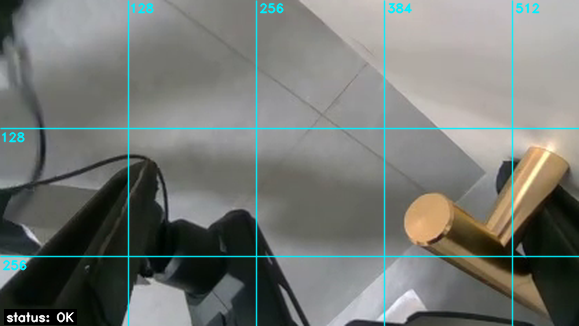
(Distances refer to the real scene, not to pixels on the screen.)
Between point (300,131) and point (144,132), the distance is 9 in.
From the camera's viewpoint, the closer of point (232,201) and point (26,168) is point (26,168).
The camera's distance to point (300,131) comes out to 28 in.
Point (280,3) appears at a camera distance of 23 in.
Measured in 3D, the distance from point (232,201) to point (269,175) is 3 in.
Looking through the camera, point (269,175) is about 30 in away.
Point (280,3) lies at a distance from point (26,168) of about 17 in.
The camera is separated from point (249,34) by 24 in.
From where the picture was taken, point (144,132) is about 26 in away.
